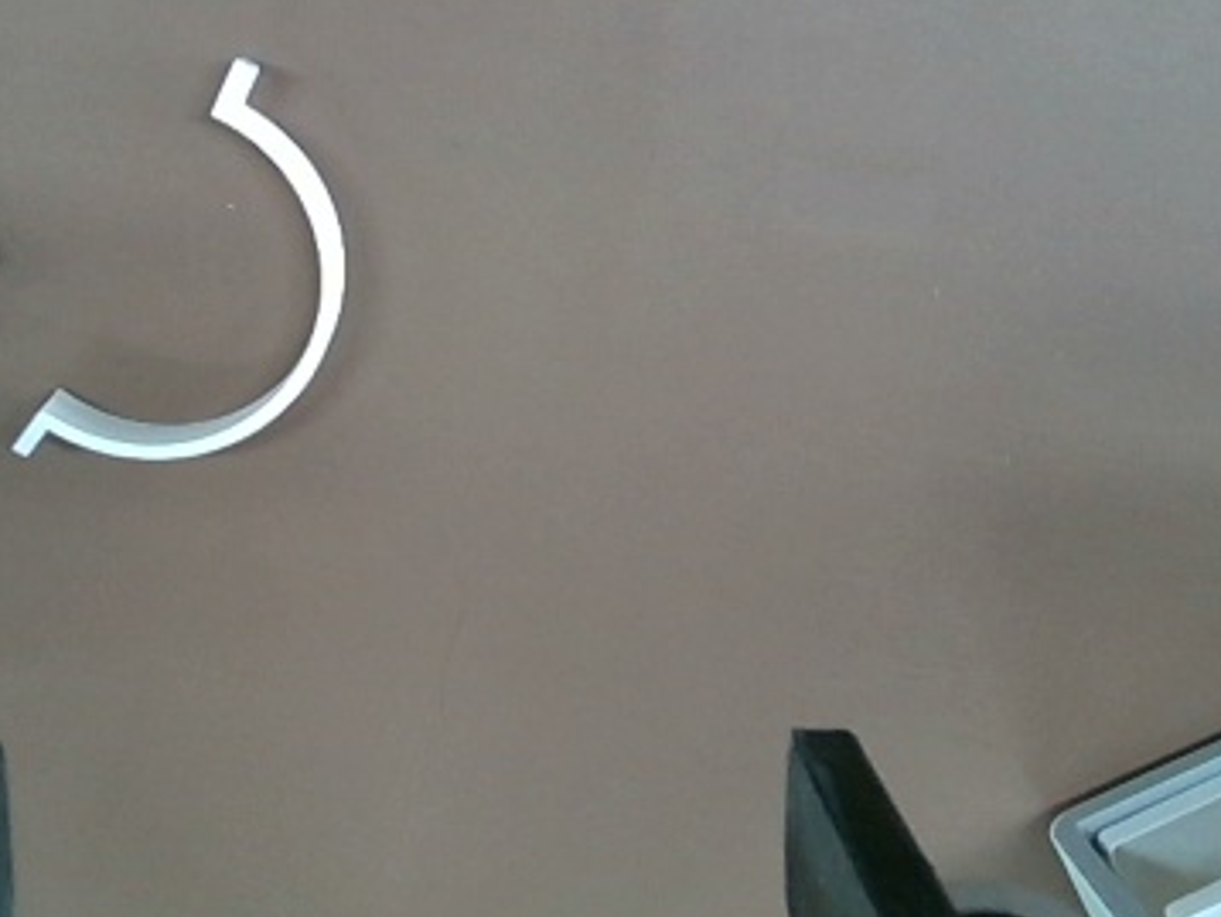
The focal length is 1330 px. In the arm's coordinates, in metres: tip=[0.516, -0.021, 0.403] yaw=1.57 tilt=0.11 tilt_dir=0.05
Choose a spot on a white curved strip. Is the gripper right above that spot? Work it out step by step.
White curved strip: pixel (332, 267)
Spot straight below the gripper: (458, 223)
Offset right in the image ≈ -0.054 m
Offset up in the image ≈ -0.017 m
Image right, in the arm's axes = (cos(yaw), sin(yaw)) = (cos(1.57), sin(1.57)) = (0.001, 1.000)
Image up, in the arm's axes = (-sin(yaw), cos(yaw)) = (-1.000, 0.001)
Move = offset right * image right + offset up * image up = -0.054 * (0.001, 1.000) + (-0.017) * (-1.000, 0.001) = (0.017, -0.054) m
Goal = tip + move = (0.516, -0.021) + (0.017, -0.054) = (0.533, -0.075) m
Distance to move = sqrt(0.017^2 + (-0.054)^2) = 0.057 m
Lined up (within 0.02 m)? 0.057 >= 0.02, so no
